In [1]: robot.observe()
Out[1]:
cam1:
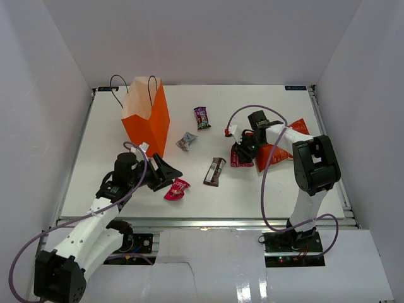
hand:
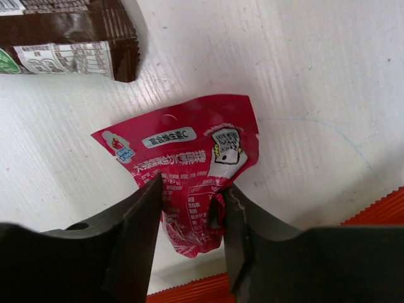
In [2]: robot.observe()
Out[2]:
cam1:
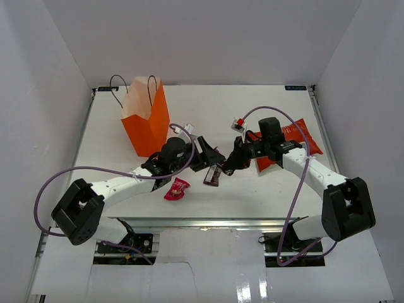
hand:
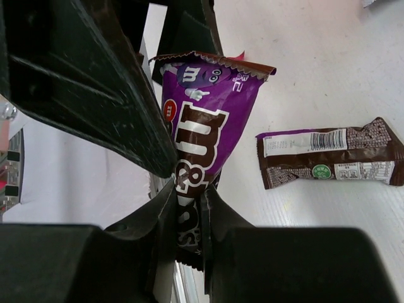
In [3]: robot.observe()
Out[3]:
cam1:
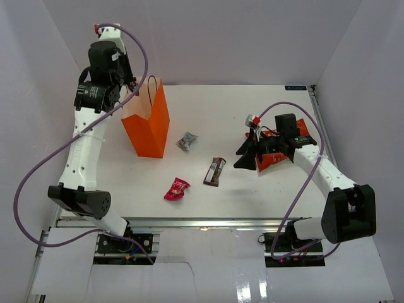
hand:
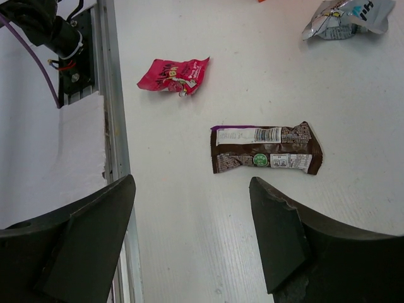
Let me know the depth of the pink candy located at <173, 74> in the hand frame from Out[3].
about 38.4 centimeters
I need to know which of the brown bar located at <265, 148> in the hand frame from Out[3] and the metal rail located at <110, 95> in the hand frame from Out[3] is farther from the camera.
the metal rail
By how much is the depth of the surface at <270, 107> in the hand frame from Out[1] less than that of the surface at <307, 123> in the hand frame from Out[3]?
16.3 centimeters
